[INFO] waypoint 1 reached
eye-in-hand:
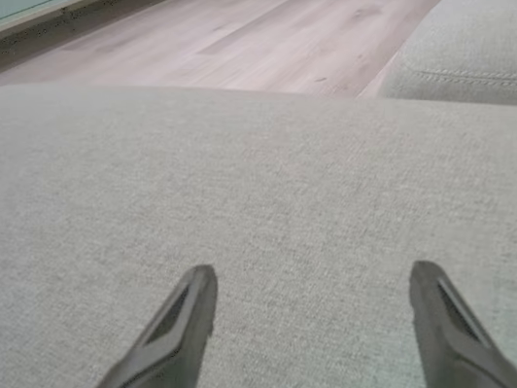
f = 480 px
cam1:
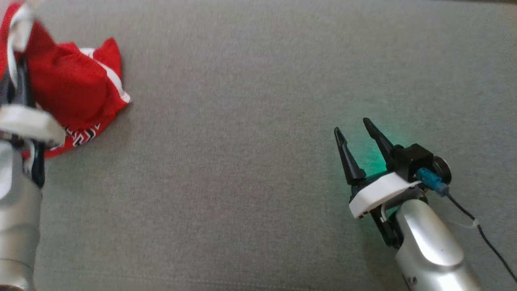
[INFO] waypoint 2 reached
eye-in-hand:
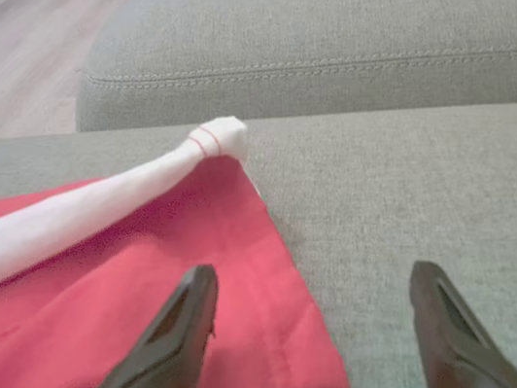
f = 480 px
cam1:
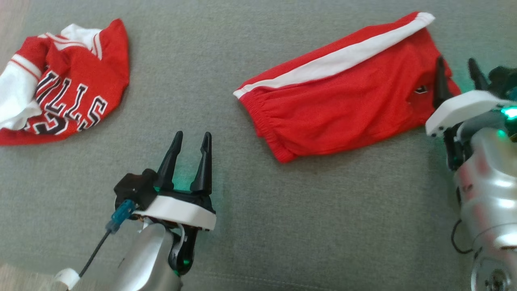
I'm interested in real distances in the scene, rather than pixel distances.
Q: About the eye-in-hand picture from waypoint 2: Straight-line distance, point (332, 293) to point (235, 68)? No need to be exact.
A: 1 foot.
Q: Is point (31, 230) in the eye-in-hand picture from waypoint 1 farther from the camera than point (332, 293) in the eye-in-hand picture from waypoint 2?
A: Yes.
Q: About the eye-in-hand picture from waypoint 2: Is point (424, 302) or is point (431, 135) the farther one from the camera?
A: Point (431, 135).
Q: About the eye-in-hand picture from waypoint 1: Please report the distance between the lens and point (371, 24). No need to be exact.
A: 6 feet.
